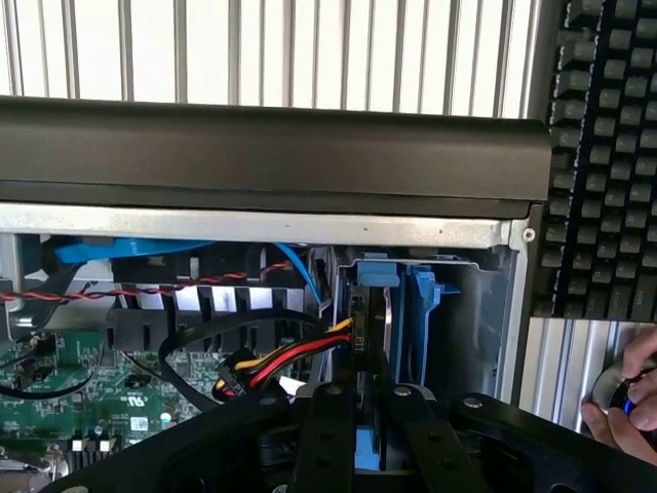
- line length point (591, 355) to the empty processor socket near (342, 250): not in the image
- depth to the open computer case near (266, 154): 141 millimetres
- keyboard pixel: (605, 154)
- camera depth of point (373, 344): 172 millimetres
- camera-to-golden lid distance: not in the image
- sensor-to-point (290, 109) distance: 147 millimetres
